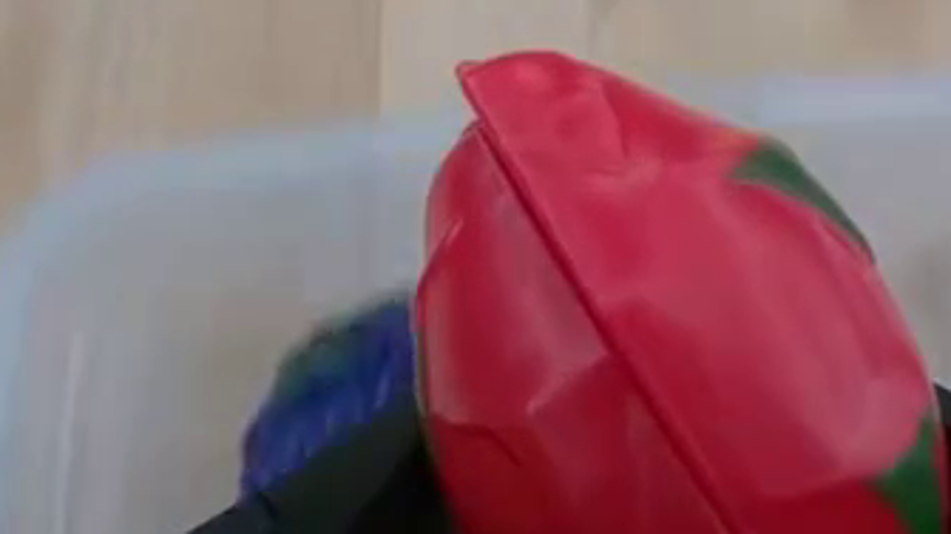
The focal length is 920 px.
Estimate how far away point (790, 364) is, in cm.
7.0
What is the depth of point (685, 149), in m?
0.078
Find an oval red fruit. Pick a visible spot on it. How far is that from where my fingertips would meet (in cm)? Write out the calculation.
Where the fingertips would meet: pixel (668, 413), depth ~ 10.9 cm
Oval red fruit: pixel (677, 410), depth ~ 6.7 cm
Ahead = object depth - fingertip depth = 6.7 - 10.9 = -4.2 cm
Right of the fingertips ~ -0.3 cm
Down from the fingertips ~ -0.7 cm
Distance = sqrt(ahead**2 + right**2 + down**2) = sqrt((-4.2)**2 + (-0.3)**2 + (-0.7)**2) = 4.3 cm
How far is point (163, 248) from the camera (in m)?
0.193
